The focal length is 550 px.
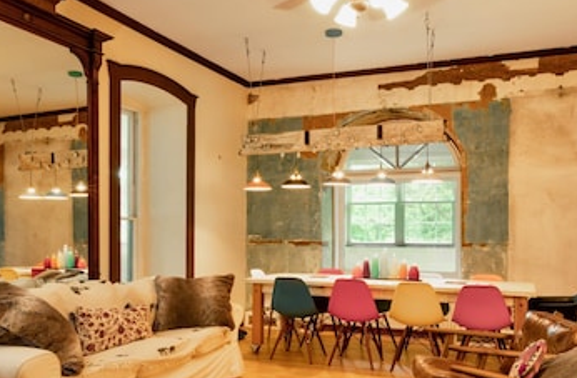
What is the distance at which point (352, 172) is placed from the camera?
7.14 meters

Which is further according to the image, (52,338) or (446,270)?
(446,270)

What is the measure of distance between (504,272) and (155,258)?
13.0 ft

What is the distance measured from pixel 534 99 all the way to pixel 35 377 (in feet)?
18.6

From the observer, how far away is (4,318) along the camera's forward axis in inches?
116

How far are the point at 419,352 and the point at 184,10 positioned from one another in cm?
408

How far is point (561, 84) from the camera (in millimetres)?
6120

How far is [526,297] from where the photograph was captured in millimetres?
4821

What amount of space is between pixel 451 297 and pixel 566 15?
2.79 m

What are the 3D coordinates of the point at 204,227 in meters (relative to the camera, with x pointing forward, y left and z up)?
(6.45, 1.00, -0.47)

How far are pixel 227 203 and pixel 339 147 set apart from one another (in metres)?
1.67

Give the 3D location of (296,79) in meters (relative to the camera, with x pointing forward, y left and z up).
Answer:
(7.26, -0.09, 1.41)

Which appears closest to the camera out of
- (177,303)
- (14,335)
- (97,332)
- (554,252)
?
(14,335)

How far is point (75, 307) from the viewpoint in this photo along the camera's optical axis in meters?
3.73

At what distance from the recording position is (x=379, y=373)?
483cm

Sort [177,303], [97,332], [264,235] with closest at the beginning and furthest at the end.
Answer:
[97,332], [177,303], [264,235]

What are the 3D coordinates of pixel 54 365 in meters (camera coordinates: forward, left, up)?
(2.81, 1.25, -0.94)

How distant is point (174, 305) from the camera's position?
4438 millimetres

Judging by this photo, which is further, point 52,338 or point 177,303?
point 177,303

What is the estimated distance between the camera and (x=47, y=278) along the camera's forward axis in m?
4.12

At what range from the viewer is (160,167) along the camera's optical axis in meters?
6.29

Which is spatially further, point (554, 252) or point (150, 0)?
point (554, 252)

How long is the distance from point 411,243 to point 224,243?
2.35 m
